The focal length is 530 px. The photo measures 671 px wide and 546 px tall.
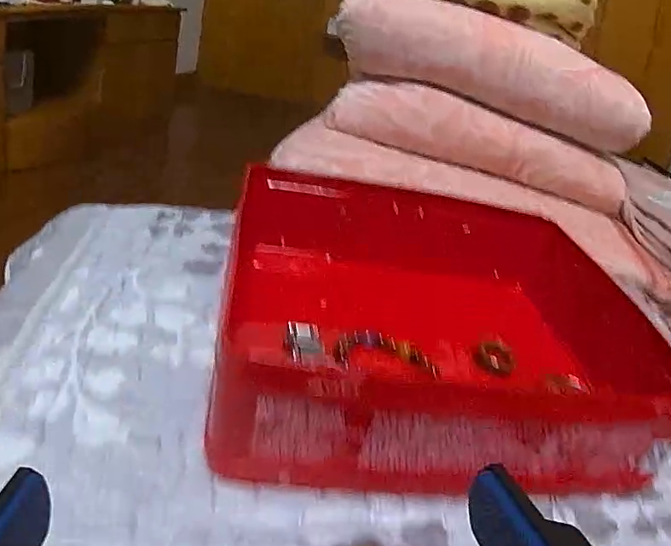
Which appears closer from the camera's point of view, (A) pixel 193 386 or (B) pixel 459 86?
(A) pixel 193 386

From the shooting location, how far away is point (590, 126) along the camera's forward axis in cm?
91.6

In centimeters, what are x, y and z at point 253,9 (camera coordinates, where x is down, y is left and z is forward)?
(-198.1, 54.6, 354.4)

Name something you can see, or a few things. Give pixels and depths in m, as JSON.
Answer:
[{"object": "red plastic tray", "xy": [439, 465], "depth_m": 0.204}]

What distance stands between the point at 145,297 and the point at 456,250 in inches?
9.49

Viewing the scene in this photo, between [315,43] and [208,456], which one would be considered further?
[315,43]

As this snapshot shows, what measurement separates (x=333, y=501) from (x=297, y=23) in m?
3.836

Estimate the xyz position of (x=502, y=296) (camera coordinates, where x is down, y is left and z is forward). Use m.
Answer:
(0.017, -0.138, 0.416)

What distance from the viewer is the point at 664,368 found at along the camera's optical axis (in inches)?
10.06

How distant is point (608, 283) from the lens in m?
0.323

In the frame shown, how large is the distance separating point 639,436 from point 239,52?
13.125ft

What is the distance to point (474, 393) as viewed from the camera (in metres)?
0.187

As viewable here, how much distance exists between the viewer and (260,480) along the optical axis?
0.200 metres

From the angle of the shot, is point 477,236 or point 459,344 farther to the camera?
point 477,236

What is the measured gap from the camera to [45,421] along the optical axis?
202 millimetres

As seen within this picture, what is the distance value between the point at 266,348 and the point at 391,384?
0.410 ft

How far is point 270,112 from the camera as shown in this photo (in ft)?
10.650

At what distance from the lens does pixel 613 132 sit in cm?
91.4
